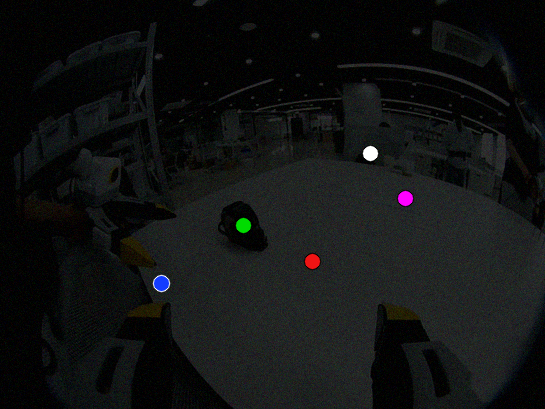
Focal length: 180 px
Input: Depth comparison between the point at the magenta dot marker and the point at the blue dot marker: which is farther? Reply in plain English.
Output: The farther one is the point at the magenta dot marker.
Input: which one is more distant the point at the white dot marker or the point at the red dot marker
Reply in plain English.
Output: That would be the point at the white dot marker.
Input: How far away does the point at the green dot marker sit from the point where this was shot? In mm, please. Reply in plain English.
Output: Maybe 339 mm.
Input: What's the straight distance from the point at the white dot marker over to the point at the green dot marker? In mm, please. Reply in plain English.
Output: Around 1155 mm.
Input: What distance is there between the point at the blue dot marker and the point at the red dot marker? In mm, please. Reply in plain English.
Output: Around 288 mm.
